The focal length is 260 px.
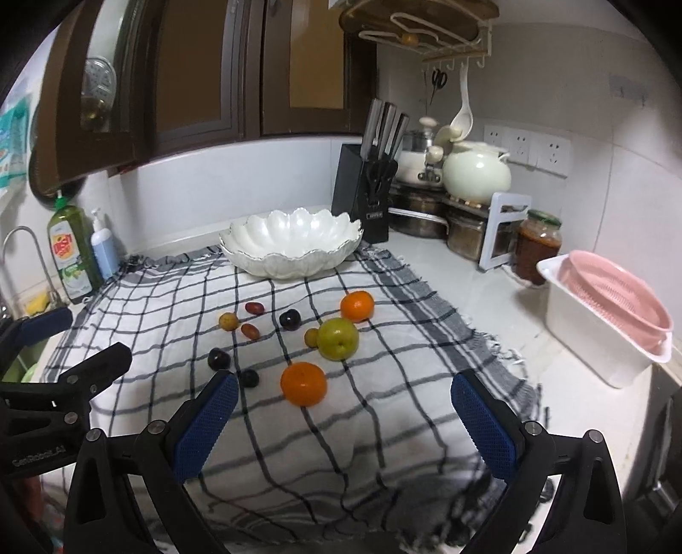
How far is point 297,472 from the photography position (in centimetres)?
18.1

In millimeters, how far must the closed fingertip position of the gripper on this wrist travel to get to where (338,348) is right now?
153

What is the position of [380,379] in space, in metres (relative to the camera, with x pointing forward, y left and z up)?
(0.271, -0.037, -0.093)

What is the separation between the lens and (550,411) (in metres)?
0.211

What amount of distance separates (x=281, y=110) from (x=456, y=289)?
2.039ft

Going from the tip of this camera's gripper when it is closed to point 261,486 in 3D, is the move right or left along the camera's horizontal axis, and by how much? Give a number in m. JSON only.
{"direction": "left", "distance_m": 0.070}

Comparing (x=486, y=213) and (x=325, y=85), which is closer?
(x=486, y=213)

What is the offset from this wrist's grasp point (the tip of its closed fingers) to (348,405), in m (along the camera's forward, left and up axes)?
(0.113, -0.002, -0.074)

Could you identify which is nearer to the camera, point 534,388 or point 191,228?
point 534,388

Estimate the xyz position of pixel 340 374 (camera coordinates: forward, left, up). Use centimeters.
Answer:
(27.8, 0.5, -8.8)

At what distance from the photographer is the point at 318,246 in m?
0.568

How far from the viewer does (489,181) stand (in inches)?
16.88

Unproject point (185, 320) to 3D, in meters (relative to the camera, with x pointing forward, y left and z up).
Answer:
(0.352, 0.247, -0.041)

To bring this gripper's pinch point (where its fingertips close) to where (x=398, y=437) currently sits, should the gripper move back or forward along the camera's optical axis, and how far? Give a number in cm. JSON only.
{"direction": "forward", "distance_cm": 8.1}

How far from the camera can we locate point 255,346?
314 millimetres

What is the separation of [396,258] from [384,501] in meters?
0.442

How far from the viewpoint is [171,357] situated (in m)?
0.284

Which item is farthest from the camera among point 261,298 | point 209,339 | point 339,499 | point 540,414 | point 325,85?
point 325,85

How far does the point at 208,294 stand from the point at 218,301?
39 mm

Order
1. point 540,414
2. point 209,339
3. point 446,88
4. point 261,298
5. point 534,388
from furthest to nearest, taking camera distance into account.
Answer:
point 446,88, point 261,298, point 209,339, point 534,388, point 540,414

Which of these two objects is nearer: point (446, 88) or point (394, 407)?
point (394, 407)

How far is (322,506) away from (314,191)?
684mm

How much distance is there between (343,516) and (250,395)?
154 millimetres

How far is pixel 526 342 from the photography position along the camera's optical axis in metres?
0.315

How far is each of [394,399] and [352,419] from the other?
1.97 inches

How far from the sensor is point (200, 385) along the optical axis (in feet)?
0.831

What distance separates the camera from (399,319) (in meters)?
0.364
